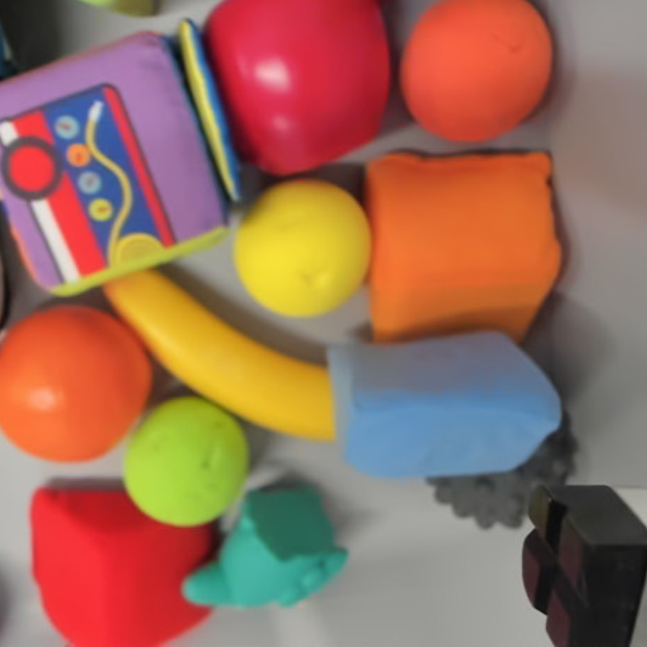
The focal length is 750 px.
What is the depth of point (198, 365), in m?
0.333
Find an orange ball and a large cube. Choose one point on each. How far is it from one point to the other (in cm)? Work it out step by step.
Orange ball: pixel (68, 372), depth ~ 30.5 cm
Large cube: pixel (96, 152), depth ~ 26.4 cm
Offset across the image ~ 8.4 cm
Depth offset = 30.5 - 26.4 = 4.1 cm
Total distance = sqrt(offset across the image**2 + depth offset**2) = sqrt(8.4**2 + 4.1**2) = 9.3 cm
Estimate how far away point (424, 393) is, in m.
0.257
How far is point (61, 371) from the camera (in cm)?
30.4
